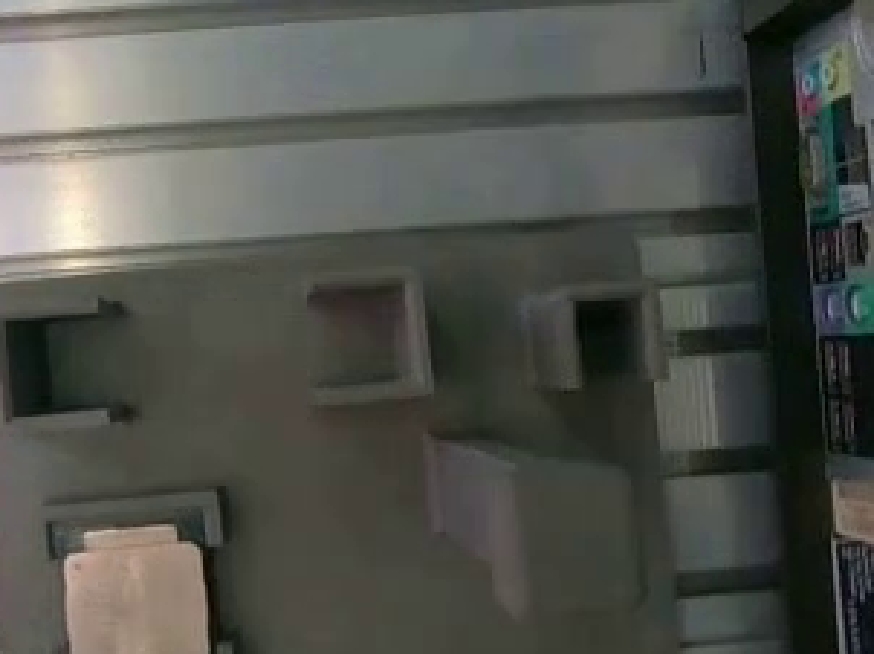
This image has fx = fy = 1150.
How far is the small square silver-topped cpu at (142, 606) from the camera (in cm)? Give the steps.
True size ≈ 4.3 cm
Endpoints: (64, 615), (205, 600)
Size in pixels = sqrt((205 - 64)^2 + (615 - 600)^2) = 142 px
Depth = focal length * true size / size in pixels = 1150 * 4.3 / 142 = 34.8 cm
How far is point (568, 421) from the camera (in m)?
0.371
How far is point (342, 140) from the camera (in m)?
0.377
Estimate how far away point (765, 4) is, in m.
0.347
